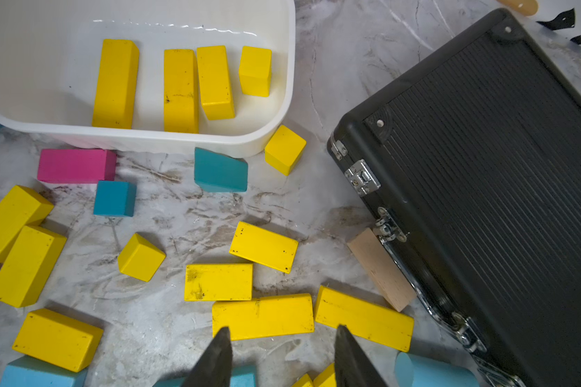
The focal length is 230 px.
If the small teal cube at column 116, row 194 and the yellow bar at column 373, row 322 traded places, would the small teal cube at column 116, row 194 end up to the left or right of the yellow bar? right
If a vertical line swept across the image from right to left, which would it hit last: the yellow block at column 119, row 65 or the yellow bar? the yellow block
To reach the small teal cube at column 116, row 194 from the image centre, should the gripper move away from or towards the image's left edge? towards
Which side should I shove the black case at column 477, row 155 from, left or right, so it slides out of the frame across the closer side edge? left
If a wipe transition reveals the image starting from the left edge, is the gripper revealed after or before the yellow block at column 119, row 65? after
